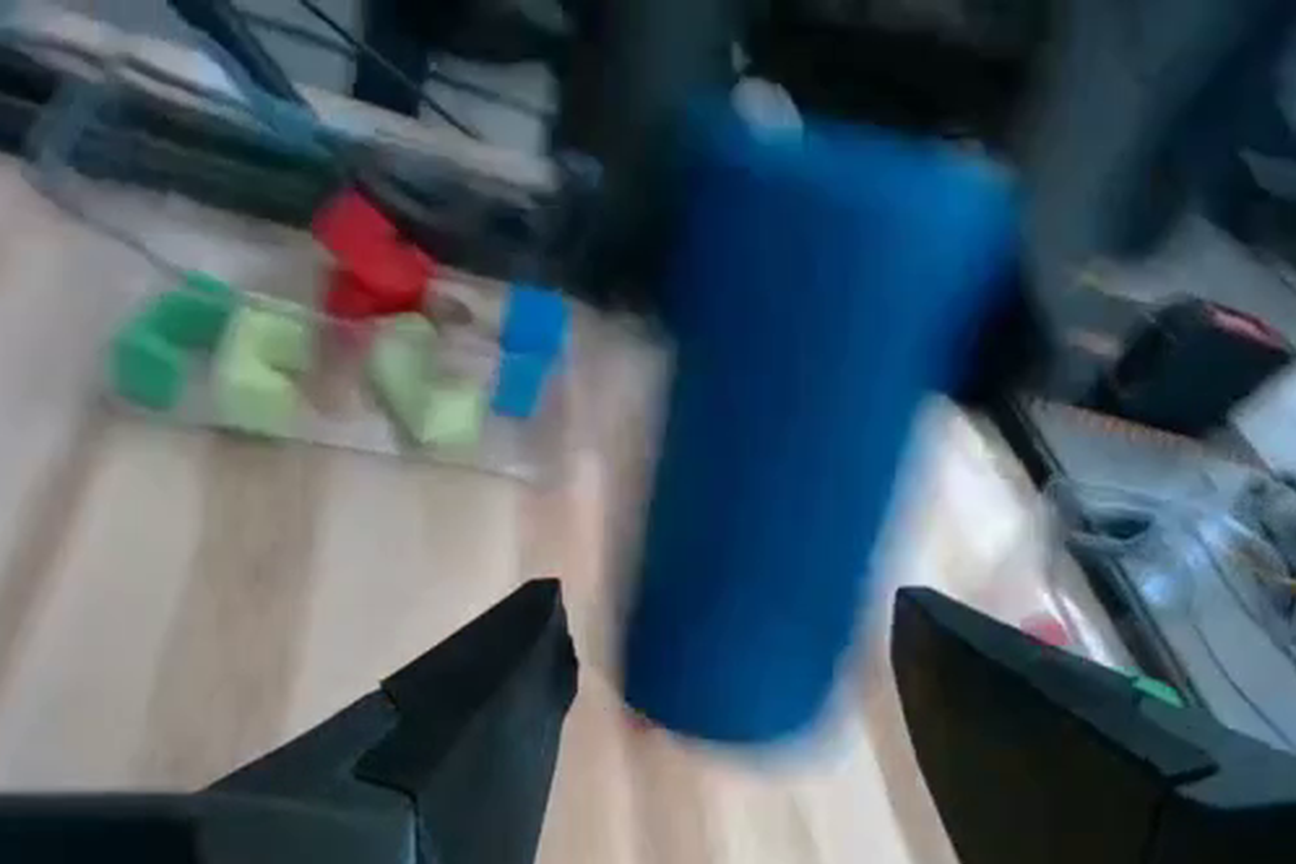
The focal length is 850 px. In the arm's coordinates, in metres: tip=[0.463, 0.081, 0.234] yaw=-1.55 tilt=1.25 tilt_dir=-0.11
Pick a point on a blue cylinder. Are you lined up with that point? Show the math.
Blue cylinder: at (844, 245)
Where the gripper would land if lowered straight down: (747, 615)
Offset right in the image ≈ -0.015 m (measured in the arm's xy plane; from this camera angle, the point appears right of the landing spot)
Offset up in the image ≈ -0.005 m (measured in the arm's xy plane; from this camera angle, the point appears above the landing spot)
Image right, in the arm's axes = (cos(yaw), sin(yaw)) = (cos(-1.55), sin(-1.55)) = (0.021, -1.000)
Image up, in the arm's axes = (-sin(yaw), cos(yaw)) = (1.000, 0.021)
Move = offset right * image right + offset up * image up = -0.015 * (0.021, -1.000) + (-0.005) * (1.000, 0.021) = (-0.005, 0.015) m
New position = tip + move = (0.463, 0.081) + (-0.005, 0.015) = (0.458, 0.096) m
Distance to move = sqrt((-0.005)^2 + 0.015^2) = 0.016 m
Lined up (within 0.02 m)? 0.016 < 0.02, so yes
